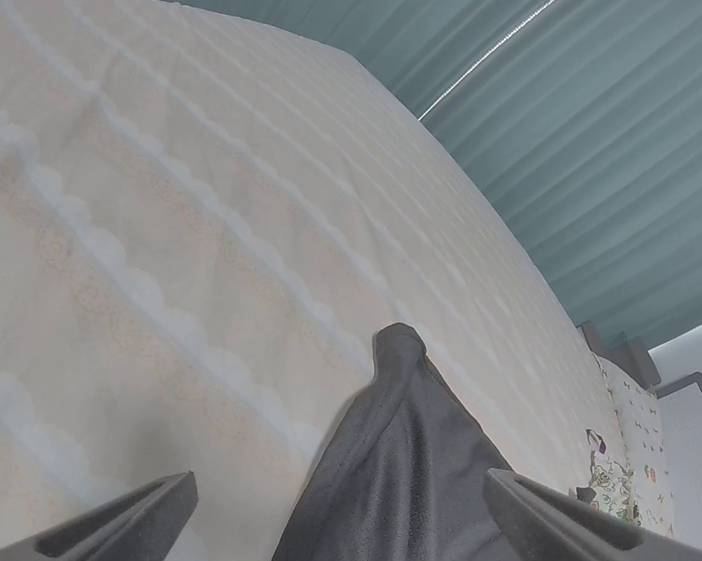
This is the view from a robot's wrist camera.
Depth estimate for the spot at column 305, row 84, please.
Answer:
46.1 centimeters.
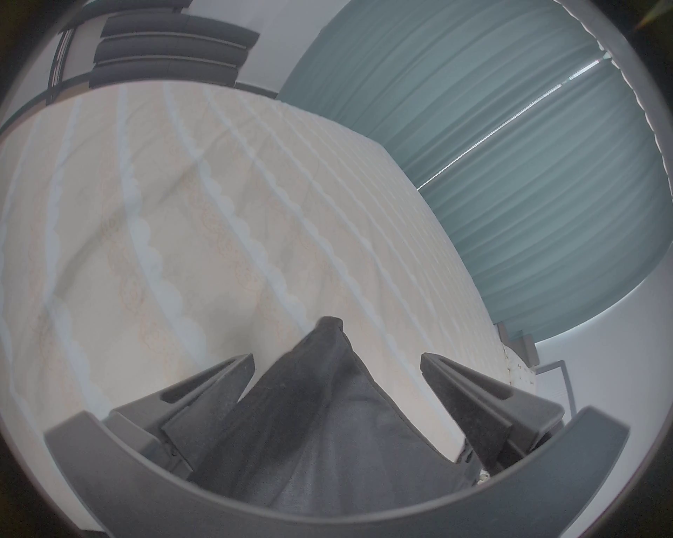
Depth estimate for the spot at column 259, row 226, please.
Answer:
16.1 centimeters.
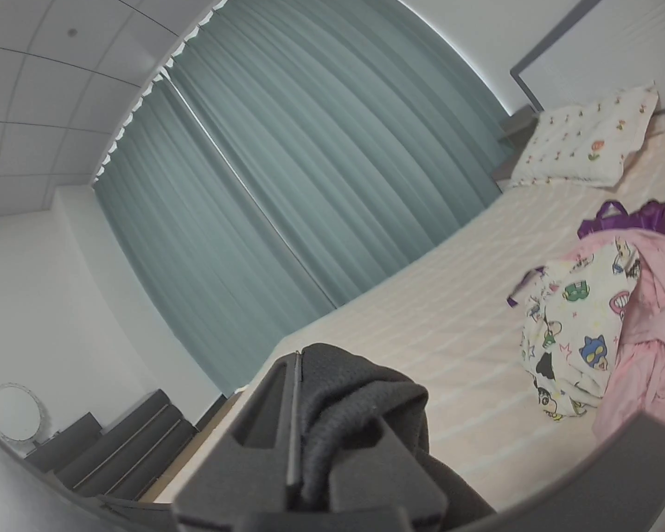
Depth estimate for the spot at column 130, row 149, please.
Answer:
165.5 centimeters.
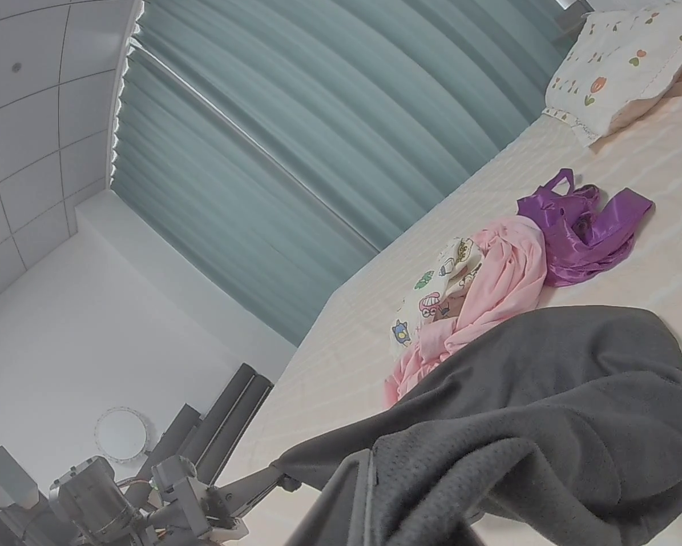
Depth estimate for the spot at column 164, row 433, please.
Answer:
223.8 centimeters.
